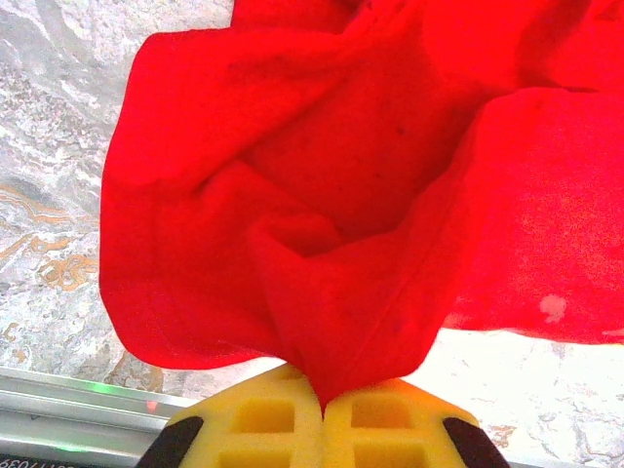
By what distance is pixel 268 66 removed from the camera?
15.4 cm

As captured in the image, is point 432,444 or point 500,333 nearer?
point 432,444

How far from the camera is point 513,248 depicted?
0.183 metres

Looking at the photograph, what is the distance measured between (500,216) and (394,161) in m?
0.057

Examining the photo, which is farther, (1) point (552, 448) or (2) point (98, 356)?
(1) point (552, 448)

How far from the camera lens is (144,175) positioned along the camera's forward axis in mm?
151

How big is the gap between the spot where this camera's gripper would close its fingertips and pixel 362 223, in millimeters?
91

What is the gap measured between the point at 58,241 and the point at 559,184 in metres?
0.231

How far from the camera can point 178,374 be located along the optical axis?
191 mm

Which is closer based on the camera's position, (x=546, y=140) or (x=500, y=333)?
(x=546, y=140)

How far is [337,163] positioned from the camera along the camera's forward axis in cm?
17.0

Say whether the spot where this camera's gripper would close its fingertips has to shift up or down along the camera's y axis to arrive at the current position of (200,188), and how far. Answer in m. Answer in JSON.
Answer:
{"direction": "up", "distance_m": 0.054}

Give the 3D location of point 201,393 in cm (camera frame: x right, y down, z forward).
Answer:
(-6.0, 8.2, 19.6)

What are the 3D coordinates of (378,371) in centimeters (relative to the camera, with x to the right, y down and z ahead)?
(1.3, 2.9, 7.9)

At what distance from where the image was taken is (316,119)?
0.167 meters

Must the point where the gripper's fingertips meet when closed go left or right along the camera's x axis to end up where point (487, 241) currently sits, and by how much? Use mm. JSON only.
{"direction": "right", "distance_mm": 79}

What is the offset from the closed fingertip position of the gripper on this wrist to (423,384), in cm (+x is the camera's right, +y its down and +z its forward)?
(6.0, 5.2, 12.7)

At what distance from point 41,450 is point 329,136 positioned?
21.0cm

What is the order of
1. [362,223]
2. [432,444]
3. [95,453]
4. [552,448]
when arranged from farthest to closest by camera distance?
1. [552,448]
2. [95,453]
3. [362,223]
4. [432,444]

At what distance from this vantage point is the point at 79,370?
0.599ft

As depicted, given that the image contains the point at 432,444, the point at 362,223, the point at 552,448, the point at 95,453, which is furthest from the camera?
the point at 552,448

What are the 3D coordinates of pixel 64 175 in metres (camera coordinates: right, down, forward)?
(-0.109, -0.025, 0.163)

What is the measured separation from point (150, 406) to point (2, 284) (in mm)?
90

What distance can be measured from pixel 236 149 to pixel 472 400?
0.651ft

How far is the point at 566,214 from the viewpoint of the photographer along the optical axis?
7.17 inches

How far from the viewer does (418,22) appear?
0.161 metres

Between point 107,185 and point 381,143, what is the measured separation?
0.116 meters
